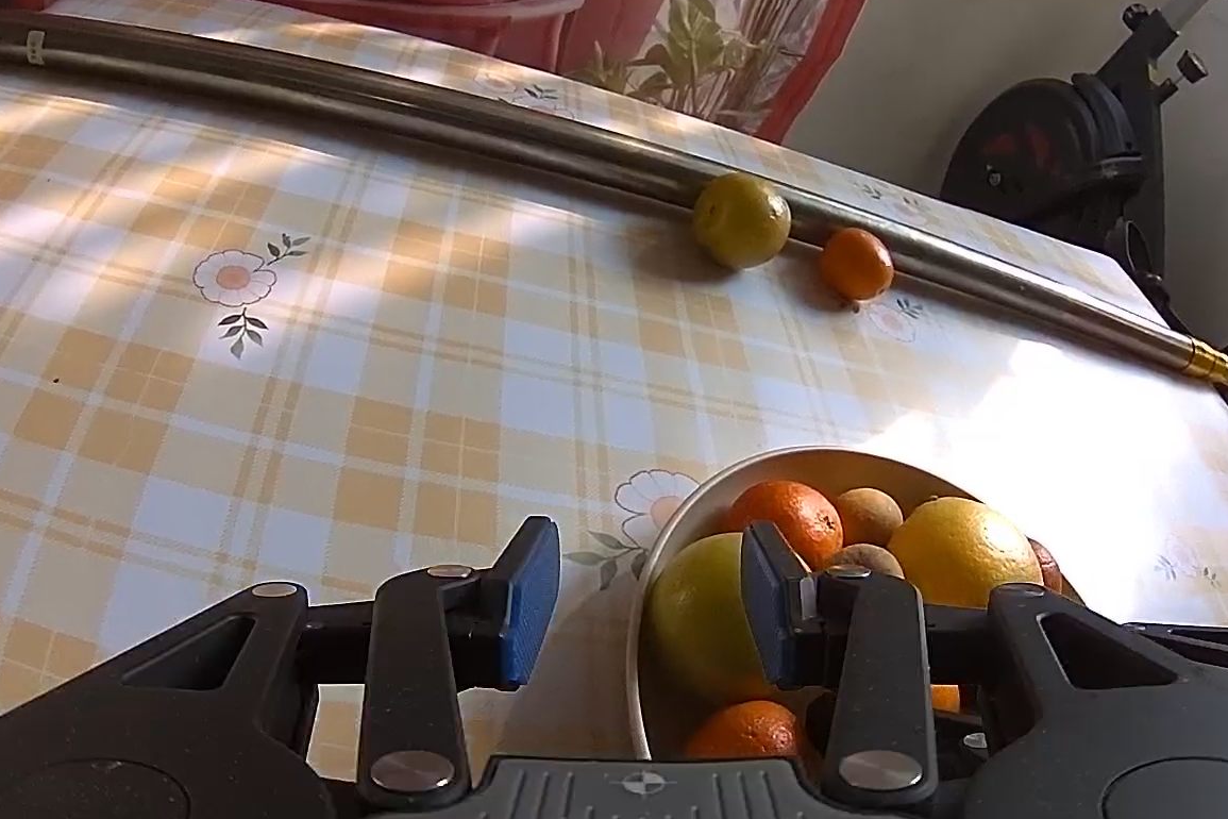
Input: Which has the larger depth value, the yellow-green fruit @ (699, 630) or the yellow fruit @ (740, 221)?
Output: the yellow fruit
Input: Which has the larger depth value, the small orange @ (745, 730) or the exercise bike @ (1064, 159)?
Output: the exercise bike
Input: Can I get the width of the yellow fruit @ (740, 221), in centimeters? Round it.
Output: approximately 5cm
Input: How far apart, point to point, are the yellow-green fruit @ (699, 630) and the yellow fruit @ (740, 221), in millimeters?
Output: approximately 226mm
